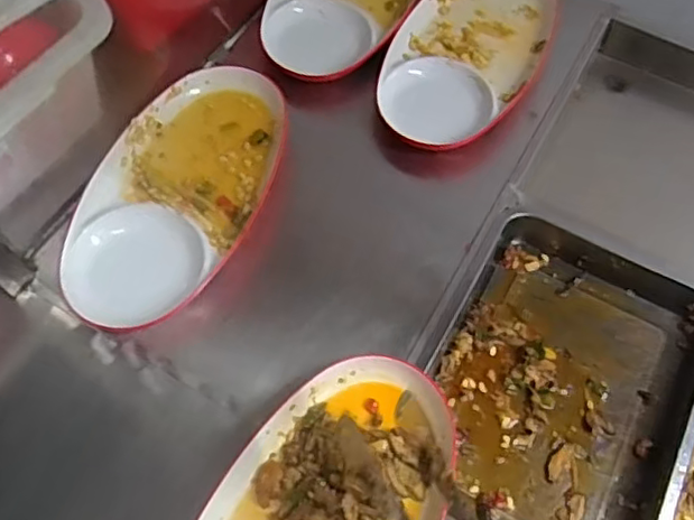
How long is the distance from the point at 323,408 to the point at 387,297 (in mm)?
143

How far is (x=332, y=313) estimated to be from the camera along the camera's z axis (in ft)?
2.282

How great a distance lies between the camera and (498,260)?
2.479 feet

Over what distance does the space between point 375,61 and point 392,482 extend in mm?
516

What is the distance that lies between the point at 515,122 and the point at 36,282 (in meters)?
0.570

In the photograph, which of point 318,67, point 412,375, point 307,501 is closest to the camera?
point 307,501

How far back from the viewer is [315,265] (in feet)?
2.390

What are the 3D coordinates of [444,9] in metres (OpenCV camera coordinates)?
(0.134, -0.343, 0.897)

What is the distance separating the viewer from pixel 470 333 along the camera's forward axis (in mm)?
711

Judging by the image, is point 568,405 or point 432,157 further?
point 432,157

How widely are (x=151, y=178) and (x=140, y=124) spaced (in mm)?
72

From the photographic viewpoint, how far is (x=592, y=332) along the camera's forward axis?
0.722 meters

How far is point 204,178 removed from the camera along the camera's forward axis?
757mm

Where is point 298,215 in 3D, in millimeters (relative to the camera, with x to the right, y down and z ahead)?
(-54, -50, 757)

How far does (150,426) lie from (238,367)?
9.4 centimetres

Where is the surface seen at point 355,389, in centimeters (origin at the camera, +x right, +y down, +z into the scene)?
(0.9, 12.1, 62.8)

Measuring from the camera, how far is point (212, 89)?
813 millimetres

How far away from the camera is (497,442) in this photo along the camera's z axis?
659 mm

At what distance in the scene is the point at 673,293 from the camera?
0.722 m

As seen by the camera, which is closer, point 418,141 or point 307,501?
point 307,501

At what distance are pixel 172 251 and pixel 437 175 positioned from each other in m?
0.313

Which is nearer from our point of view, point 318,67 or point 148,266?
point 148,266

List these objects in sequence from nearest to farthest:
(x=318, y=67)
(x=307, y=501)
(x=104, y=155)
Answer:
(x=307, y=501)
(x=104, y=155)
(x=318, y=67)
